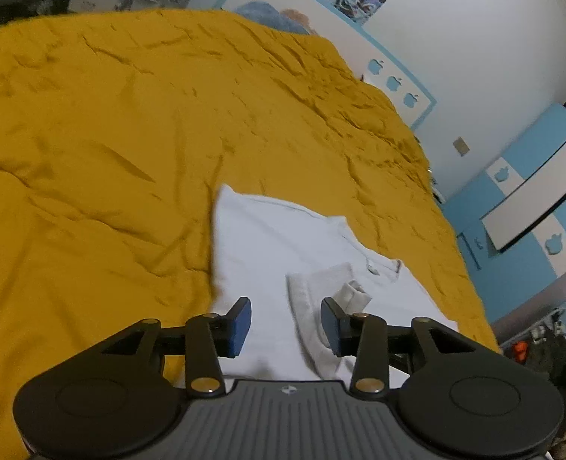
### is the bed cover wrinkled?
yes, it's rumpled

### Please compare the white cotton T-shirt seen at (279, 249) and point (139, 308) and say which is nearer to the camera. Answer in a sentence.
Of the white cotton T-shirt seen at (279, 249) and point (139, 308), the camera is closer to point (139, 308).

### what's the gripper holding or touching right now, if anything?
looks like part of the white shirt

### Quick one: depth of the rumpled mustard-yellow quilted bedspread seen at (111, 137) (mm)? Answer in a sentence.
As far as I can tell, the rumpled mustard-yellow quilted bedspread seen at (111, 137) is 258mm from the camera.

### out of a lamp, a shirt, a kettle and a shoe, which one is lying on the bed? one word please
shirt

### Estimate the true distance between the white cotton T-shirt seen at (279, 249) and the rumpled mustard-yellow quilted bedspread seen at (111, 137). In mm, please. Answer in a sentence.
The actual distance between the white cotton T-shirt seen at (279, 249) and the rumpled mustard-yellow quilted bedspread seen at (111, 137) is close to 235mm.

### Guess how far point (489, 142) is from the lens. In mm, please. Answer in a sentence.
In camera coordinates, point (489, 142) has a depth of 1739mm.

